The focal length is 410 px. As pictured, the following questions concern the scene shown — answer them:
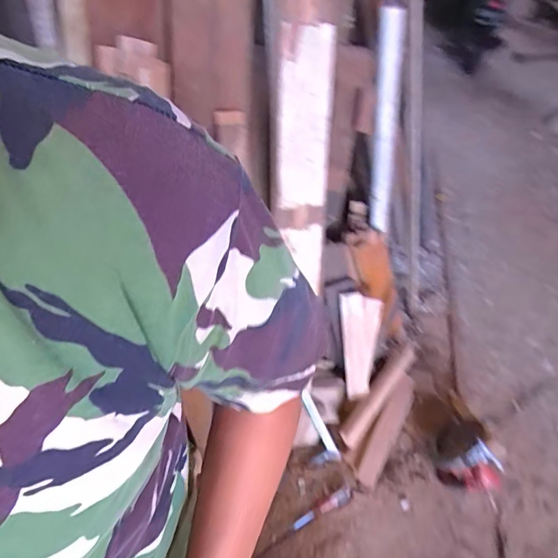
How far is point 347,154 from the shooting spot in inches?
55.58

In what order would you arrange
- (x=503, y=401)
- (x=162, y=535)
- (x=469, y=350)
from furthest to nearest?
(x=469, y=350)
(x=503, y=401)
(x=162, y=535)

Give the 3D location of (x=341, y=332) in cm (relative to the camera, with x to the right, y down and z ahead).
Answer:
(21.2, 18.2, 139.2)

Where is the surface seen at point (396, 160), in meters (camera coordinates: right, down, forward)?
(0.388, -0.390, 1.350)

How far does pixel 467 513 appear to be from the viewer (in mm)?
1270

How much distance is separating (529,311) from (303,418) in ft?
4.18

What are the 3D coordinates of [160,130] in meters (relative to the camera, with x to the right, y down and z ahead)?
(-0.047, -0.058, 0.161)

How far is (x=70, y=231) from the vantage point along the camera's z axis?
14.6 cm

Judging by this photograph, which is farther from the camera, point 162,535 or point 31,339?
point 162,535

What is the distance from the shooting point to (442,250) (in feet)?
7.00

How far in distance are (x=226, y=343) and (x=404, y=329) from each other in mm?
1644

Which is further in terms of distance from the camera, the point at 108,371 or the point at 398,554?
the point at 398,554

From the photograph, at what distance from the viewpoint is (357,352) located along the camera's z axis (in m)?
1.40

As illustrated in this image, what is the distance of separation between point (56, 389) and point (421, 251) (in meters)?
2.17

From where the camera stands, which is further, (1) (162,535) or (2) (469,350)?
(2) (469,350)

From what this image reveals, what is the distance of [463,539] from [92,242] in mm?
1478

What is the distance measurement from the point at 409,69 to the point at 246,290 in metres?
1.14

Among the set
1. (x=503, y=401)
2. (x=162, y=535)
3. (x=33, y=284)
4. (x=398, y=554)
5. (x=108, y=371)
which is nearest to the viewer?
(x=33, y=284)

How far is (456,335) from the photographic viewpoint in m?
1.81

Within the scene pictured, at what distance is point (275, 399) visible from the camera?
29.5 cm

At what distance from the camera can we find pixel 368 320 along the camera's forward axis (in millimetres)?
1394

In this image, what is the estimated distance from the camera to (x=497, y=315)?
192.4 centimetres

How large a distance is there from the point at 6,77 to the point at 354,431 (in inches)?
55.73
